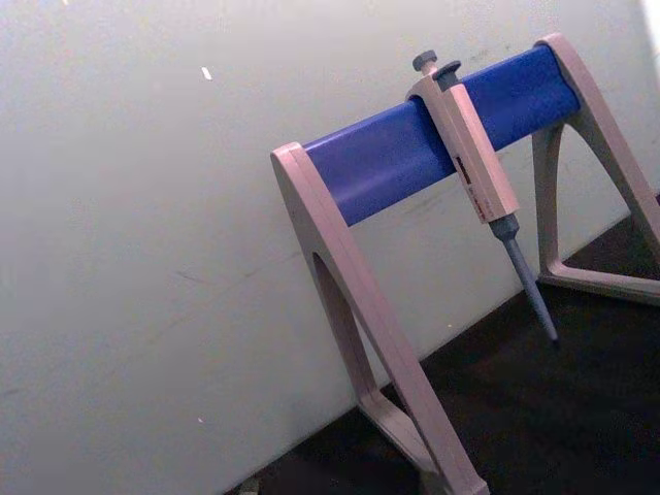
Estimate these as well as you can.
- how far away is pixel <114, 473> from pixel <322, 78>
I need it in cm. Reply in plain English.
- Measured point to point, pixel <322, 78> and pixel <114, 473> are 45 centimetres apart.
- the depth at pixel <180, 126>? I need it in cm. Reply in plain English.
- Along the camera's viewing axis, pixel <180, 126> is 37 centimetres out.
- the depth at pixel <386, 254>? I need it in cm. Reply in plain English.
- Pixel <386, 254> sits 46 centimetres from the camera.
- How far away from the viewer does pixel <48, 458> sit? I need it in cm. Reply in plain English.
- Pixel <48, 458> has a depth from the camera of 38 centimetres.
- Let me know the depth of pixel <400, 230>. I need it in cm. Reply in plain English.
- Relative to the camera, pixel <400, 230> sits at a depth of 46 centimetres.
